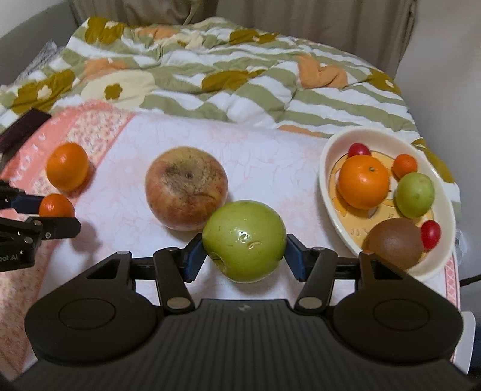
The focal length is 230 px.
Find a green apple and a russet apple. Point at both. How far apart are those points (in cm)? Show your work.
Green apple: pixel (244, 245), depth: about 11.1 cm
Russet apple: pixel (186, 188), depth: about 16.0 cm
Gap in the image plane: about 5.0 cm
Depth gap = 16.0 - 11.1 = 4.9 cm
Distance = sqrt(gap in the image plane^2 + depth gap^2) = sqrt(5.0^2 + 4.9^2) = 7.0 cm
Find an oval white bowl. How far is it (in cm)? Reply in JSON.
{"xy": [326, 180], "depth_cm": 21.0}
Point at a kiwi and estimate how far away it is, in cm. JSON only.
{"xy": [395, 243], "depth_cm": 16.1}
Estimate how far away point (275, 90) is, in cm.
59.8
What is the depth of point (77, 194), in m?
0.213
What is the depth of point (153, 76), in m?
0.624
